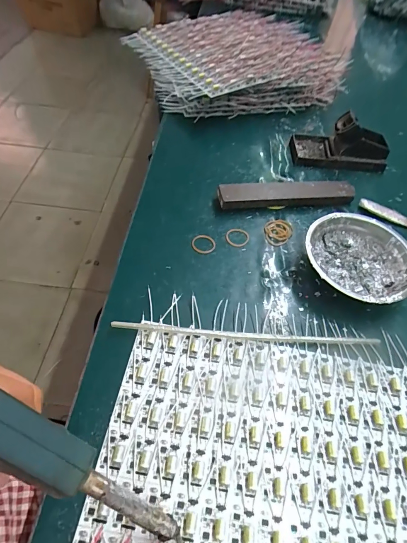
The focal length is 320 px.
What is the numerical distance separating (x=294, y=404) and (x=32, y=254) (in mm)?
1500

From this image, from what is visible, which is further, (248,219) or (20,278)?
(20,278)

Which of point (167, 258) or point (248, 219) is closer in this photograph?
point (167, 258)

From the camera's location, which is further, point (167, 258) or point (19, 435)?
point (167, 258)

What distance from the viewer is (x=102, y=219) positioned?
1.436m

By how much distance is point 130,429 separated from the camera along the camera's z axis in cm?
28.3

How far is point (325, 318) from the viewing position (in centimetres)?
35.5

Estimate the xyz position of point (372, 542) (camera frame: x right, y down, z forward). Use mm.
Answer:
(131, 210, 249)

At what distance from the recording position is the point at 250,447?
0.923ft

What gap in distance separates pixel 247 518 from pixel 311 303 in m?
0.217

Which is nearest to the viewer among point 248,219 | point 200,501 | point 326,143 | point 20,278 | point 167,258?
point 200,501

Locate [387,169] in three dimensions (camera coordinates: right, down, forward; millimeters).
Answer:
(302, -168, 528)

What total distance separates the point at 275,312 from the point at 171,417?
155mm

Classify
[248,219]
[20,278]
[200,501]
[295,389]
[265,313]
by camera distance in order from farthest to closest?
[20,278] > [248,219] > [265,313] > [295,389] > [200,501]

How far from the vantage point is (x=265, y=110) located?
0.611 meters

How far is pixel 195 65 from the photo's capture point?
566 millimetres

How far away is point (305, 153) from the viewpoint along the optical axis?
53.0 centimetres

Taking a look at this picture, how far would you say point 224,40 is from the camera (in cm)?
61.6

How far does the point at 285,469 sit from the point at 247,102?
1.864 ft

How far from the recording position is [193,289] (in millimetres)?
369

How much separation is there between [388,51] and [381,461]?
122.0 cm

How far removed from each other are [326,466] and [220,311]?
0.556 ft

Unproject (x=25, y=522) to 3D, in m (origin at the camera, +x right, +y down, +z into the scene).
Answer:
(-0.168, 0.235, 0.302)
